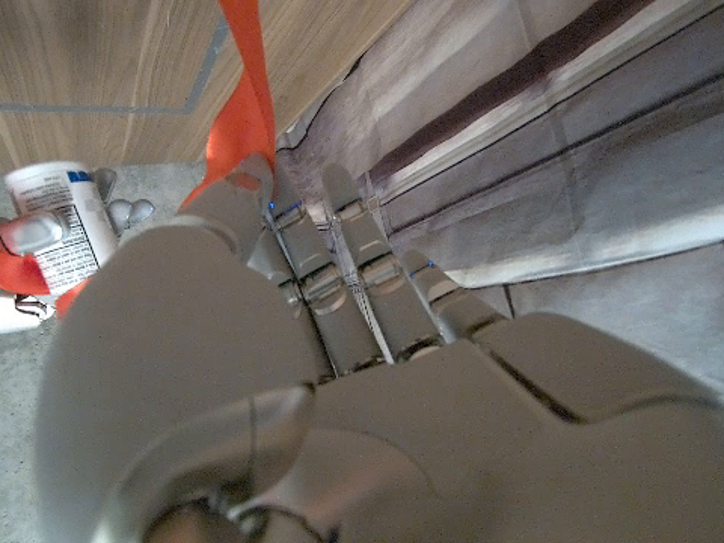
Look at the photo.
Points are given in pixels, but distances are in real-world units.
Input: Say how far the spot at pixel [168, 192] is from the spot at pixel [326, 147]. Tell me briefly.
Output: Somewhere around 382 millimeters.
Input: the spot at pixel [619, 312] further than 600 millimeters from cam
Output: no
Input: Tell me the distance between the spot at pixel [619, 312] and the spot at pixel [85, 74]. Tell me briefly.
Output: Looks like 686 millimeters.
